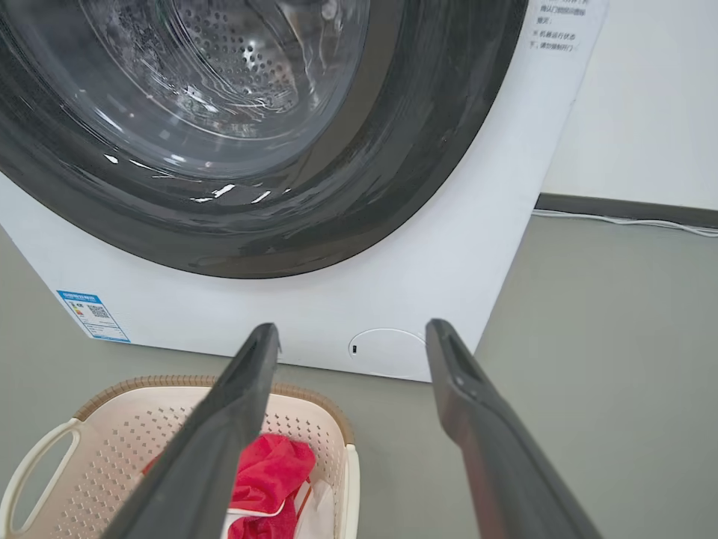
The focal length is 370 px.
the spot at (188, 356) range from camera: 59 cm
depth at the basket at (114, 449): 40 cm
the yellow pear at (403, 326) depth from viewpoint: no yellow pear in view
